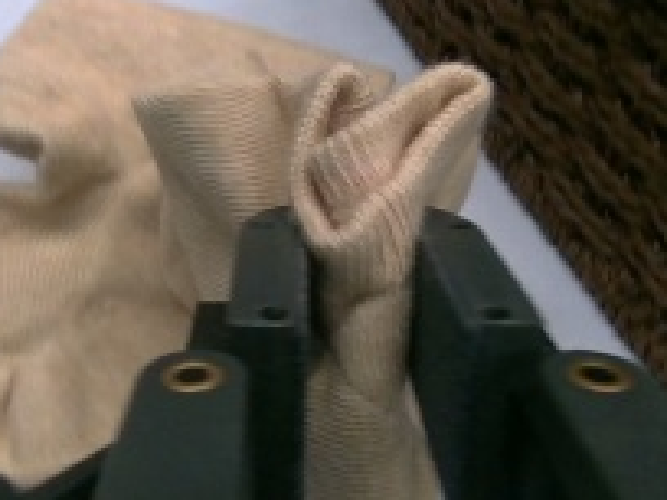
What's the depth of the sock near <358, 210> in this frame?
~0.094 m

What's the distance between the sock near <358, 210> and the woven basket wall near <652, 142>?
~0.081 m

Let me know whether the woven basket wall near <652, 142> is farther from the camera than 0.06 m. True or false?
true

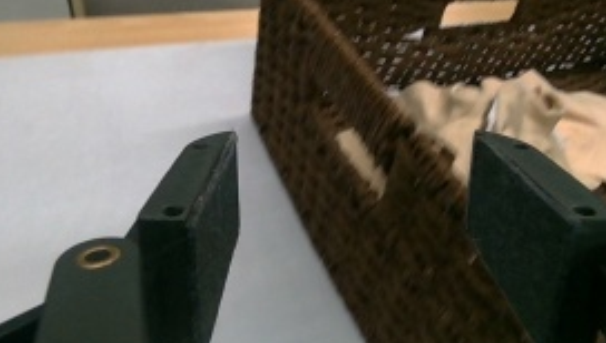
What's the depth of the cloths near <522, 112> in this frame?
~0.304 m

What's the distance between the cloths near <522, 112> and the spot at pixel <484, 79>?
~0.134 m

Let me know whether the spot at pixel <484, 79> is farther from the camera than 0.29 m. True or false?
true

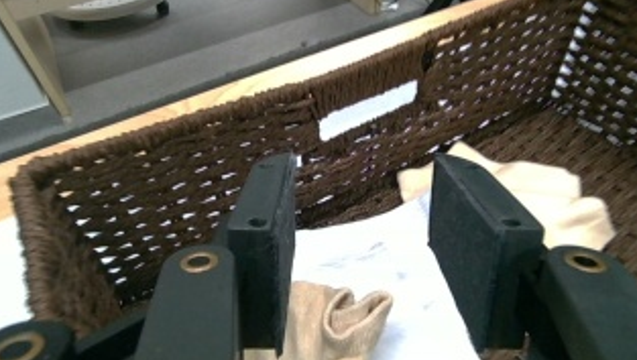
What's the depth of the spot at pixel <308, 157> in this frame?
~0.276 m

What's the distance between the spot at pixel <477, 112> and the sock near <324, 334>?
~0.221 m

Let me know whether the spot at pixel <82, 39> is farther from the camera than 0.9 m. True or false?
true

